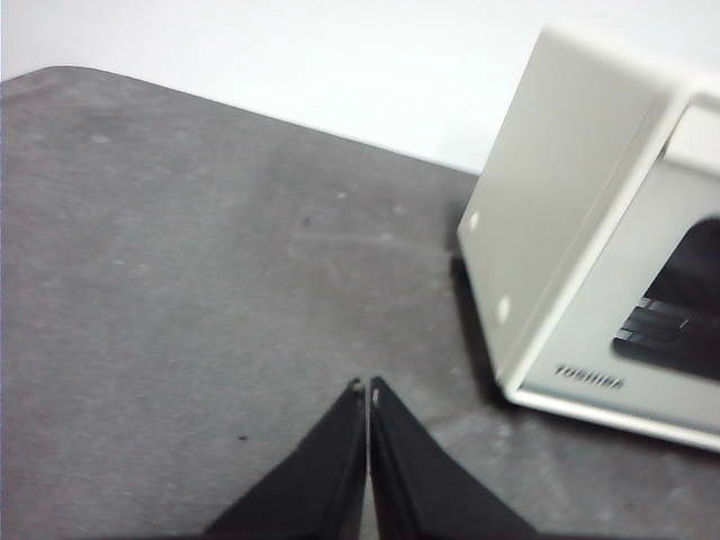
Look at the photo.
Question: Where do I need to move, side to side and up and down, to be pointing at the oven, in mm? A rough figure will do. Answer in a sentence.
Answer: The offset is 102 millimeters to the right and 1 millimeter up.

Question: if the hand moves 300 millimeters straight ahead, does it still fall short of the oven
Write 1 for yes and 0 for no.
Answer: 0

